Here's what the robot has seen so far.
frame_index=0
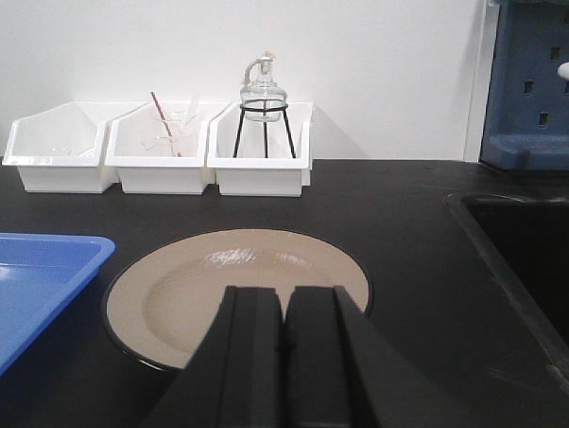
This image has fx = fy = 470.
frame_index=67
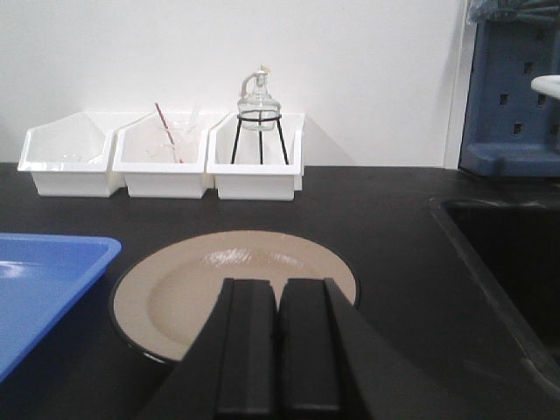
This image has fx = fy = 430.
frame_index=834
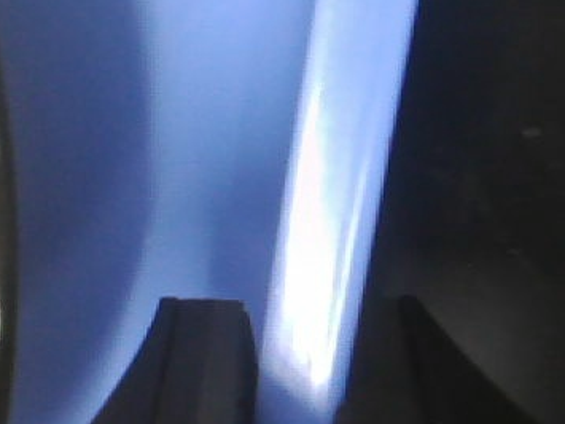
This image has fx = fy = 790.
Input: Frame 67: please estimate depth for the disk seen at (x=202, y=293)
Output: 427 mm
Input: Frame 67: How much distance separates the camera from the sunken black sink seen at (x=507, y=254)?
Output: 687 mm
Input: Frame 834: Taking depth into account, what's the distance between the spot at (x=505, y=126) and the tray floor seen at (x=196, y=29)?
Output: 58 mm
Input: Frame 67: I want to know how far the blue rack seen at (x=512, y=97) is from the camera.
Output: 805 mm
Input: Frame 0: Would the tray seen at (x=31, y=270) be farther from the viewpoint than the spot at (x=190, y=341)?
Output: Yes
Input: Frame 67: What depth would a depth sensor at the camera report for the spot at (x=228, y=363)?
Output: 82 mm
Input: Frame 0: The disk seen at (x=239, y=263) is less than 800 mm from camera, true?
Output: Yes
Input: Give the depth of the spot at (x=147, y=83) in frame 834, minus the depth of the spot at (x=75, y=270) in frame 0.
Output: -378 mm
